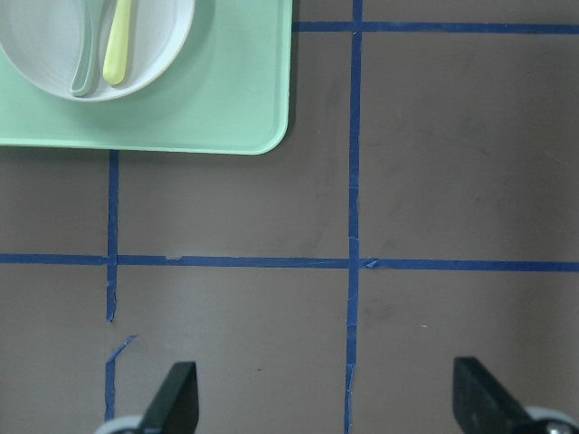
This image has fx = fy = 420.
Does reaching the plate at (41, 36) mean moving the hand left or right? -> Easy: left.
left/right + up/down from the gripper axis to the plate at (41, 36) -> Shift 264 mm to the left and 211 mm up.
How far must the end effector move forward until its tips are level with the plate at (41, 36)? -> The plate at (41, 36): 276 mm.
